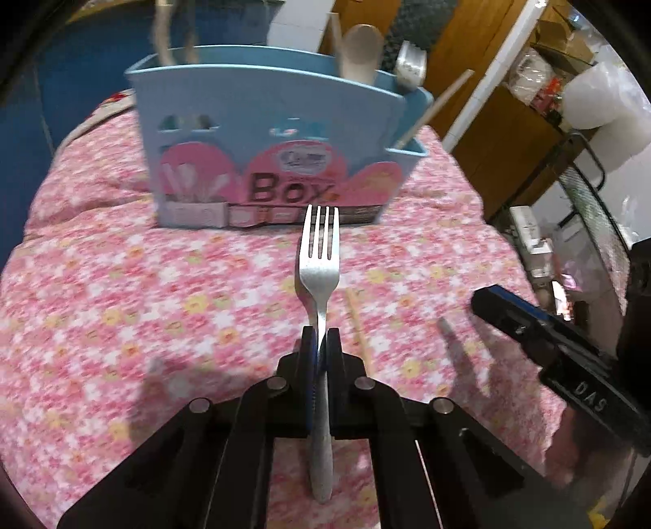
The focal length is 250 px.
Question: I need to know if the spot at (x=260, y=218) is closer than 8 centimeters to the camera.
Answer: no

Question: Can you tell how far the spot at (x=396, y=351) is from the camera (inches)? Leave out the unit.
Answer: 5.9

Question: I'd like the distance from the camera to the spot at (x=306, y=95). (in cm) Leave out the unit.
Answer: 9.6

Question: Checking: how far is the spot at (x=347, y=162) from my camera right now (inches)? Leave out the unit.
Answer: 5.3

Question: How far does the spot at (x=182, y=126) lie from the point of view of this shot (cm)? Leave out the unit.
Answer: 9.6

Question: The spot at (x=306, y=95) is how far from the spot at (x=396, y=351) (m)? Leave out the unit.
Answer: 0.154

